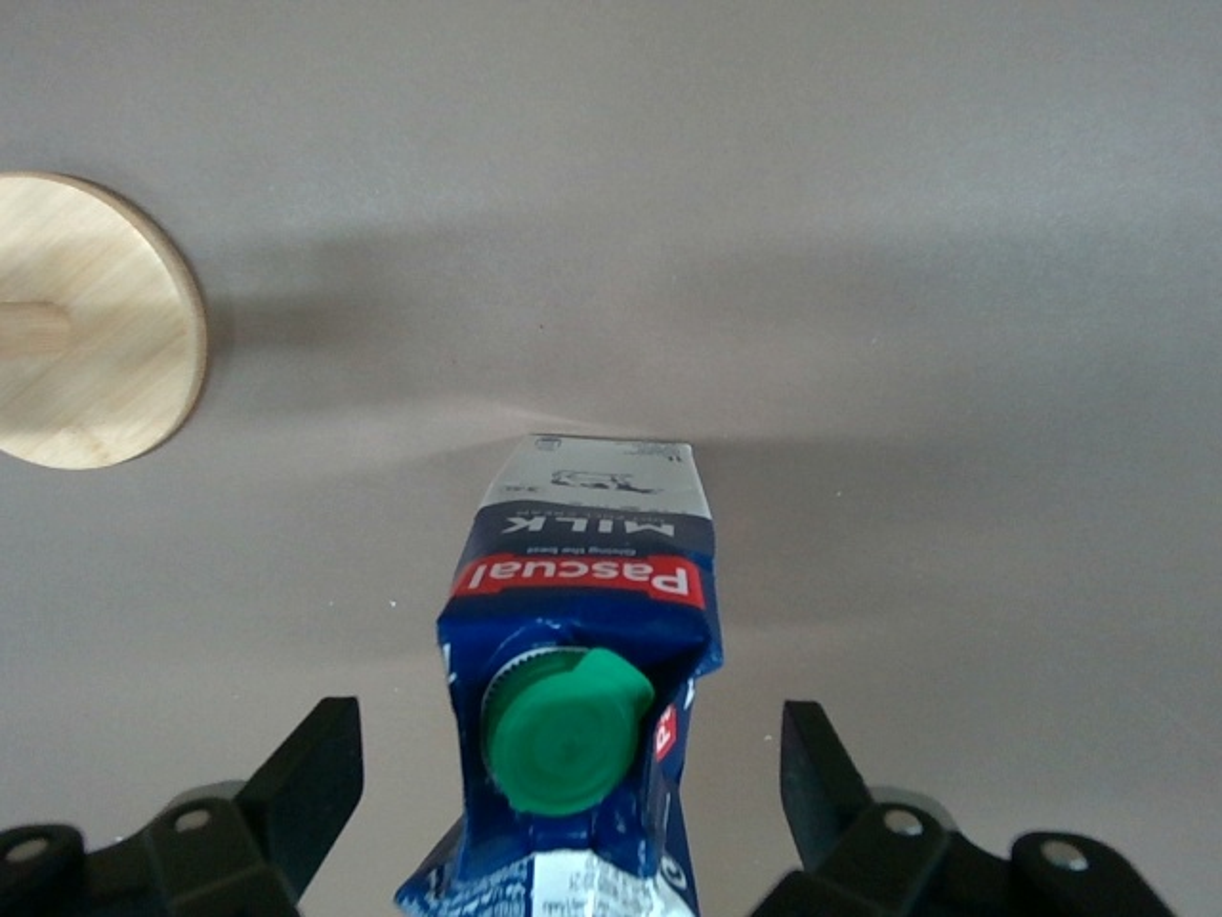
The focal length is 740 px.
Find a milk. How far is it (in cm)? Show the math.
Position in the image: (583, 715)
Edges: (447, 670), (694, 693)
Span in the image = √((694 − 447)² + (693 − 670)²) = 248 px
Actual span ≈ 4.9 cm
Distance = focal length × actual span ÷ span in the image = 740 × 4.9 ÷ 248 = 14.6 cm
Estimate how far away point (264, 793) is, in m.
0.12
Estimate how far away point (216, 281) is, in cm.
30.7
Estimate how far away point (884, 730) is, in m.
0.36
